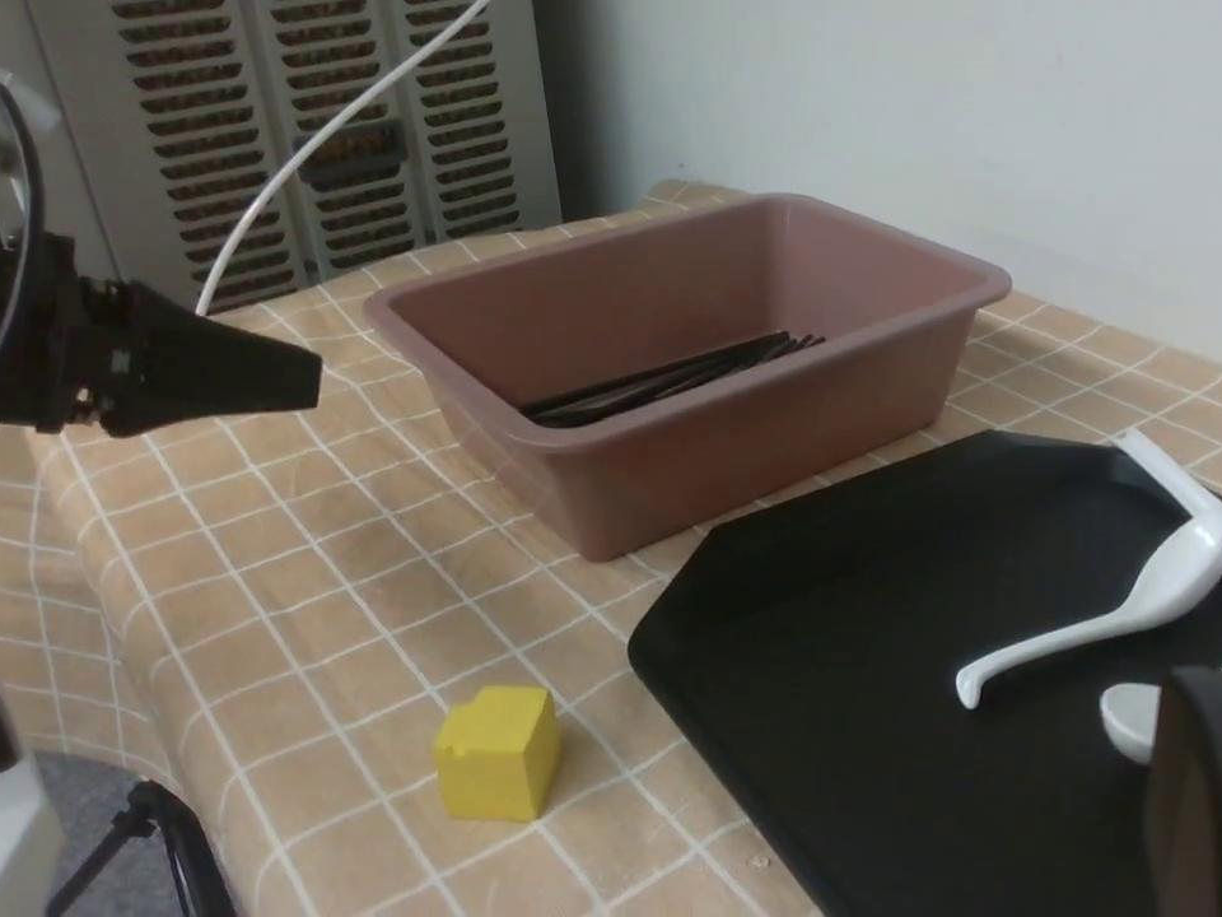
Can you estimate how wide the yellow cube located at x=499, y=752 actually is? 4.9 centimeters.
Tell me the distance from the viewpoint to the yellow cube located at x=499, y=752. 42.8 centimeters.
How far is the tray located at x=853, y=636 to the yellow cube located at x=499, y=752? 17.0 centimeters.
